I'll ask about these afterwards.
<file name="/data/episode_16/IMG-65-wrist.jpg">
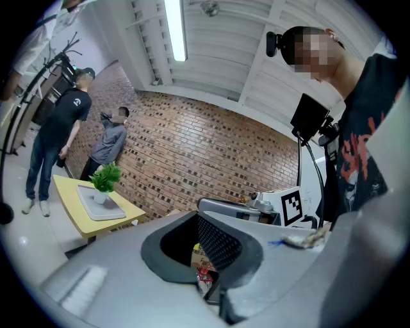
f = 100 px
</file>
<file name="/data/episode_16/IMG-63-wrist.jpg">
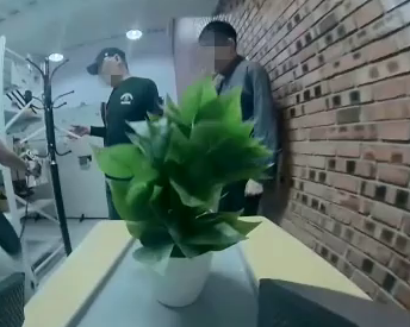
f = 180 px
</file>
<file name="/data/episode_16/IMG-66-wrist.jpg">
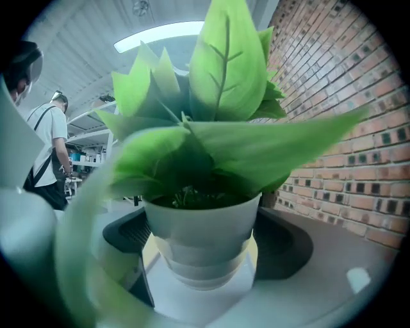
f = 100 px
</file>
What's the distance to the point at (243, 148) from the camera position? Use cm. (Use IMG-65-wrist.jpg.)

133 cm

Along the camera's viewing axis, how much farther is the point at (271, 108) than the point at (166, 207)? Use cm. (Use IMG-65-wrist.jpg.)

46 cm

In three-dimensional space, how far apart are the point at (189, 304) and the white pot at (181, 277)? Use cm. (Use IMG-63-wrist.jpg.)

8 cm

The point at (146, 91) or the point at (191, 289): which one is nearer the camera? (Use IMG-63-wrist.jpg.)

the point at (191, 289)

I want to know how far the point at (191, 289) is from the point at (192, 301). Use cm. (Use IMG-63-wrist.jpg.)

4 cm

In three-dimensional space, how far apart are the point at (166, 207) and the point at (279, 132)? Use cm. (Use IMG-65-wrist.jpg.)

219 cm

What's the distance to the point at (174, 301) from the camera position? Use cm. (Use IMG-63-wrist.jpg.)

23 cm

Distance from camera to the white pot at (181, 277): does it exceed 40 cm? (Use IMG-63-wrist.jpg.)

no

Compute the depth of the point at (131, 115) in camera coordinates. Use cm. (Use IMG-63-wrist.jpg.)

107 cm

